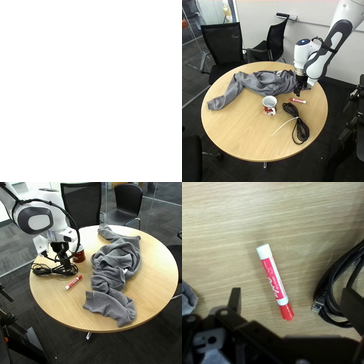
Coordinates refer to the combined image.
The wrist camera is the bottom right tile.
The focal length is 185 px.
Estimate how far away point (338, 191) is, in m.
0.245
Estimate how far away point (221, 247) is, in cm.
27.1
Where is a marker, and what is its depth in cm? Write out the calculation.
Pixel: (275, 280)
Opposite edges: (262, 245), (290, 320)
Size in pixels = √((290 - 262)² + (320 - 245)²) = 80 px
Actual size ≈ 12.2 cm
Depth = focal length · actual size / size in pixels = 185 · 12.2 / 80 = 28.2 cm
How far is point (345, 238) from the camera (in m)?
0.260
